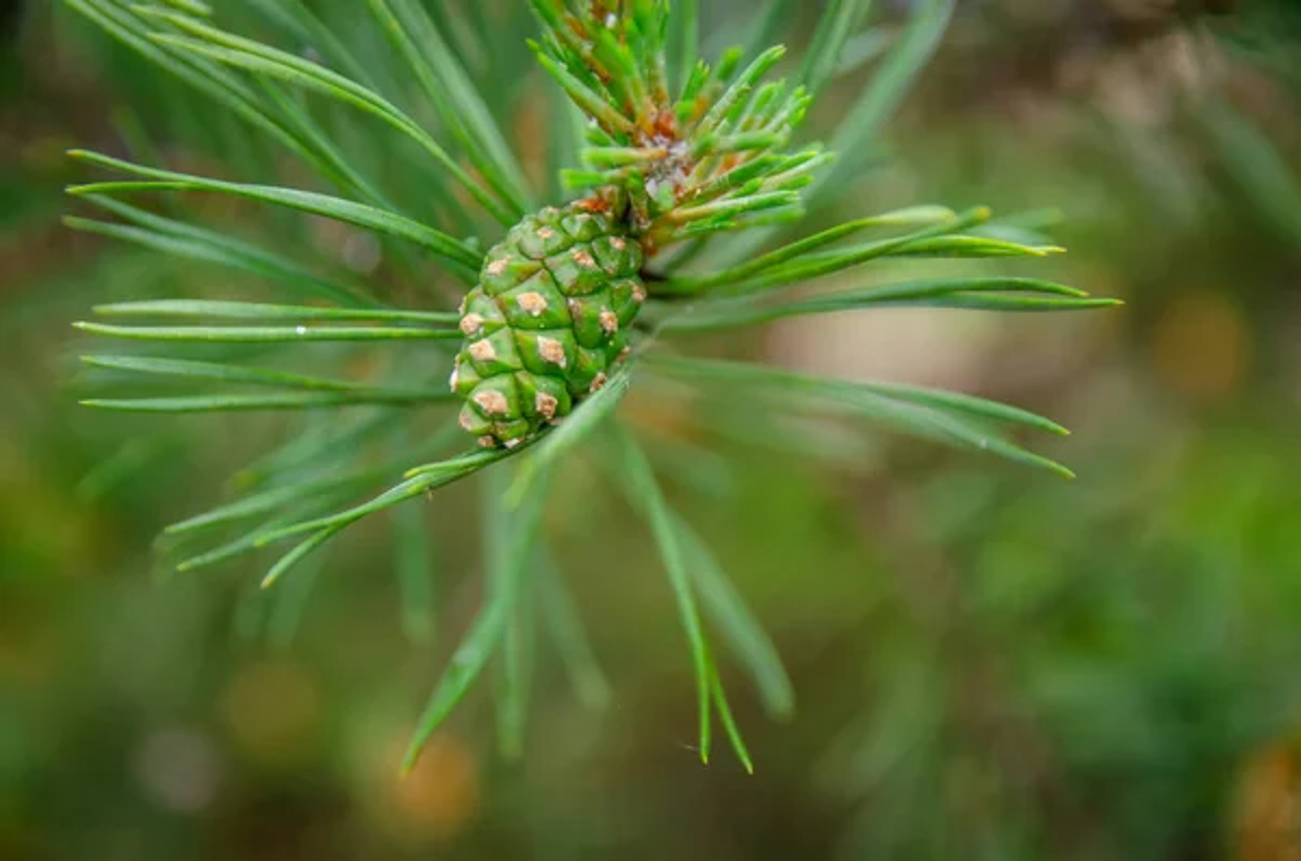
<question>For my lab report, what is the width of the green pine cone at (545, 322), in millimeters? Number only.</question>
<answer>20</answer>
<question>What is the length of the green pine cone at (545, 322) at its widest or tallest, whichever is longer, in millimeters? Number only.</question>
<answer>32</answer>
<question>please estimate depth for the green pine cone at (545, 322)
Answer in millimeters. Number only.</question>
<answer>214</answer>
